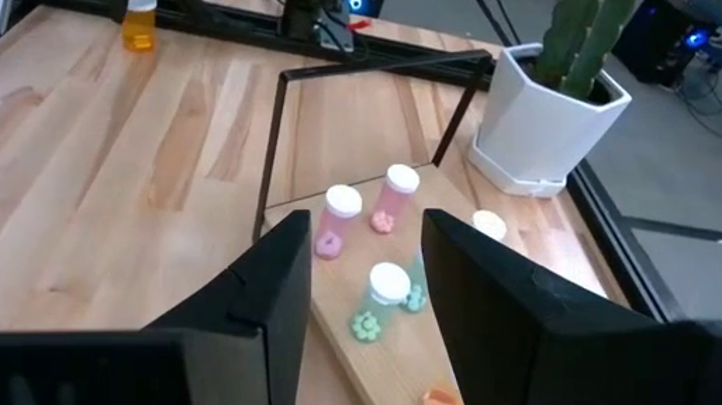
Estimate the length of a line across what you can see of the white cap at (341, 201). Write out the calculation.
Physical size ≈ 2.6 cm
Endpoints: (325, 201), (361, 201)
Apparent size = 361 - 325 = 36 px
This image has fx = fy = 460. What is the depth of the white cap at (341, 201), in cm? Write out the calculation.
Distance from the camera = focal length · physical size / apparent size = 460 · 2.6 / 36 = 33.2 cm
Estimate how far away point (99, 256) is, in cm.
36.6
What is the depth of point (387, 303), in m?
0.276
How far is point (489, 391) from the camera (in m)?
0.075
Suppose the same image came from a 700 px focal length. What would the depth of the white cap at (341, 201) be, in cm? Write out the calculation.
Distance from the camera = focal length · physical size / apparent size = 700 · 2.6 / 36 = 50.6 cm
